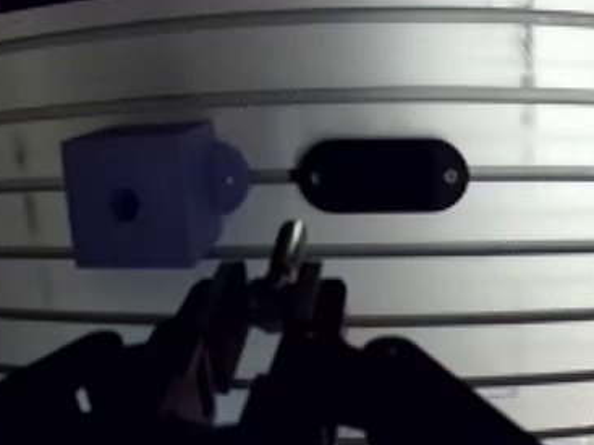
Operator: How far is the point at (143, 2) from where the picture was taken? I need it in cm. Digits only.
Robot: 37.7
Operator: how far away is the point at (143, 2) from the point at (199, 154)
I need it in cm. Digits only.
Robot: 11.3
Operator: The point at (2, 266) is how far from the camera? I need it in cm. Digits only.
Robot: 44.1
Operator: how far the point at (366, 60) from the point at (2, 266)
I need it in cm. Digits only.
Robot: 30.9
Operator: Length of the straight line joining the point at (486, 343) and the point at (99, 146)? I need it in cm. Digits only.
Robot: 28.0
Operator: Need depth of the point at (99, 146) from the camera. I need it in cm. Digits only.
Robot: 33.1
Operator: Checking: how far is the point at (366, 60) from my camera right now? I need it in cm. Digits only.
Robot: 36.9
